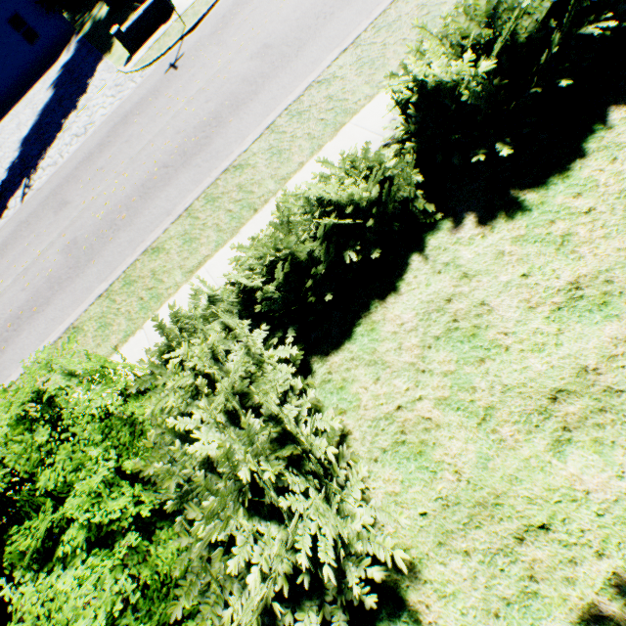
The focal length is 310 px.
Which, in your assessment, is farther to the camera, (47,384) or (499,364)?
(47,384)

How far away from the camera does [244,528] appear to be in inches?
114

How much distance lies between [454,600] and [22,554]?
14.0 ft

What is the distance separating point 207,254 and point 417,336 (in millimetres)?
4435

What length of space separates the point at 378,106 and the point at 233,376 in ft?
18.3

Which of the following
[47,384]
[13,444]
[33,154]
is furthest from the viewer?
[33,154]

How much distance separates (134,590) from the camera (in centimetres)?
300

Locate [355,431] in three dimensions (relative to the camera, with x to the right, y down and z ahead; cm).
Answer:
(54, 150, 394)

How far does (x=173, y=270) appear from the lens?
21.8 feet

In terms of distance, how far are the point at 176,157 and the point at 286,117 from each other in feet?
11.9

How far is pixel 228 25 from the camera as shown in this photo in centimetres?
1085

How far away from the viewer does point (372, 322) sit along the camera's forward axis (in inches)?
173

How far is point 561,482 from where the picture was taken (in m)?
2.97

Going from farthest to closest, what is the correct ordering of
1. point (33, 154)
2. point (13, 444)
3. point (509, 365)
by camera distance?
point (33, 154) > point (13, 444) > point (509, 365)

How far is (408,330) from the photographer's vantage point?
4.15 metres

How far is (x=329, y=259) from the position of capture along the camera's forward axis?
14.1ft

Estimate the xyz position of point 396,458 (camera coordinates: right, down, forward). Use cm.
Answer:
(97, 169, 363)

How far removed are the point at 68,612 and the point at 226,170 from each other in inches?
293

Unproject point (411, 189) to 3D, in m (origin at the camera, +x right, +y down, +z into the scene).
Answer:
(1.36, -1.71, 4.33)

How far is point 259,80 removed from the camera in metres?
8.45

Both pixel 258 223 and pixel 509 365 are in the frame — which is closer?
pixel 509 365

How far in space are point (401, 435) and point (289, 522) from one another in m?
1.62

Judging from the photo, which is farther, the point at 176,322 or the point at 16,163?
the point at 16,163
